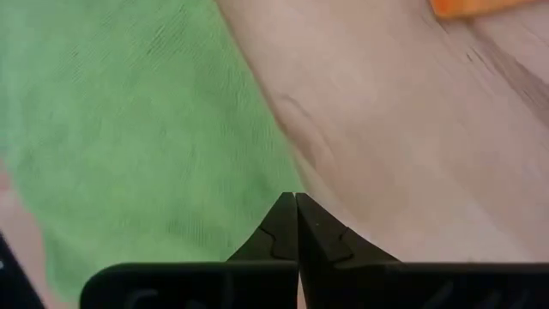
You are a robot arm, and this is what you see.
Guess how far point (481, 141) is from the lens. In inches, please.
~4.7 in
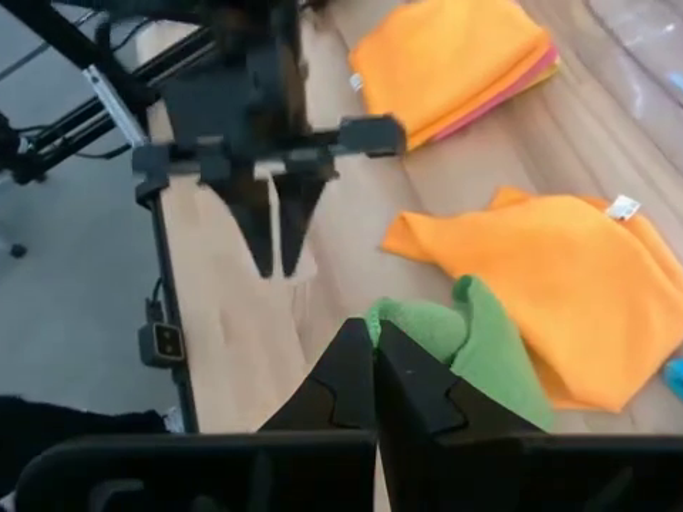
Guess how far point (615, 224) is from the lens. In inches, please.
~16.9 in
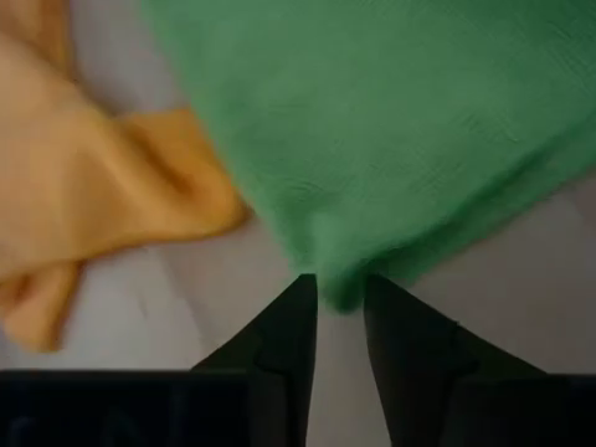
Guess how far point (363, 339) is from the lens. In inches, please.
~4.6 in
